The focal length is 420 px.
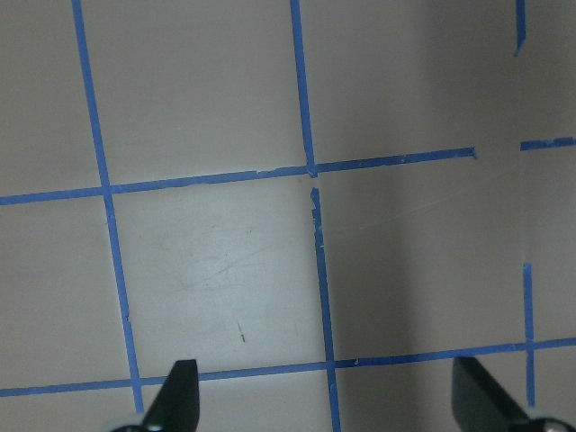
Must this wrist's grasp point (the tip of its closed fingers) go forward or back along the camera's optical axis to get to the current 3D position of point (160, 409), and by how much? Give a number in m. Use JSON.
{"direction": "back", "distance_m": 0.046}

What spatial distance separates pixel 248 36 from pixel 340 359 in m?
0.388

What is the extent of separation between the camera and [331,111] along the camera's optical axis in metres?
0.467

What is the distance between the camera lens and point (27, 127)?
18.63 inches

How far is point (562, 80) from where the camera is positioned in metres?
0.458

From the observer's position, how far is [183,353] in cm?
50.8

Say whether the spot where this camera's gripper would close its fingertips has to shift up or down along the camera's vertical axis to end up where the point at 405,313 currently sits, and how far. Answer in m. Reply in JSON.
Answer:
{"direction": "down", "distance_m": 0.057}

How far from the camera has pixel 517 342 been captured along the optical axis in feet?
1.636

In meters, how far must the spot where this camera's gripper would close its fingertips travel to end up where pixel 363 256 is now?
0.336

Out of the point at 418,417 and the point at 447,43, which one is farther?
the point at 418,417

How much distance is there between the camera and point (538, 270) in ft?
1.596

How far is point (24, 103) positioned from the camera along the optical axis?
0.470 metres

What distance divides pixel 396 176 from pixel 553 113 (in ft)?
0.610

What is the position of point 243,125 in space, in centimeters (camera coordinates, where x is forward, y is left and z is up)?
(47.0, 5.3, 10.4)

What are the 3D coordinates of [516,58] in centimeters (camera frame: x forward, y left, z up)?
(45.6, -24.7, 17.4)

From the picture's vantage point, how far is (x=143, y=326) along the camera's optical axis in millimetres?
504

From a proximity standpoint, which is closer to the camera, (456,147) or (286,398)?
(456,147)

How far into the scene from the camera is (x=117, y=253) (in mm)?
492

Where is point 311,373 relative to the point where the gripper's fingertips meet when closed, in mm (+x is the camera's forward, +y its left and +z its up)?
(348, -14, -132)

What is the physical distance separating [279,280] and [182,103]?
0.230 metres

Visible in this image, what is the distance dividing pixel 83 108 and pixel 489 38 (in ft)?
1.495

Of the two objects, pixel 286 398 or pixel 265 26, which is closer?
pixel 265 26

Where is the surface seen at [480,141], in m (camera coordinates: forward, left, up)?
(0.468, -0.213, 0.085)

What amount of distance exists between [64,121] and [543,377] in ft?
2.099

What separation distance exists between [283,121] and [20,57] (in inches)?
11.85
